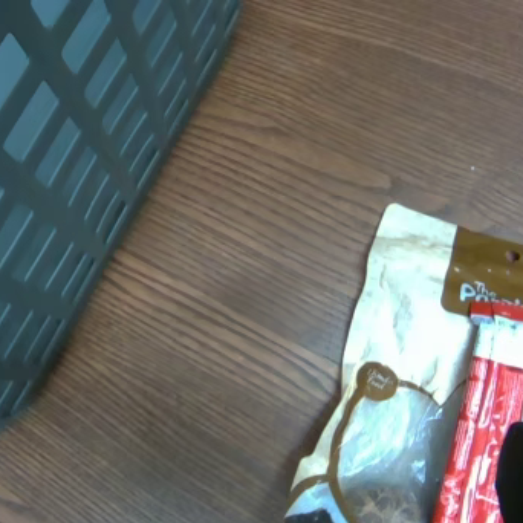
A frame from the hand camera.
- Ignoring left-right and up-down, how far ahead of the fingers along the tool axis is the beige snack bag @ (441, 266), in centimetres? Return JSON.
- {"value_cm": 19.5}
- Wrist camera view: which way, up or down, to aim the gripper at the red stick packet? Return JSON.
- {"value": "down"}
- How much more must the gripper move forward for its fingers to be level with the red stick packet, in centimetres? Return JSON.
- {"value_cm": 8.8}
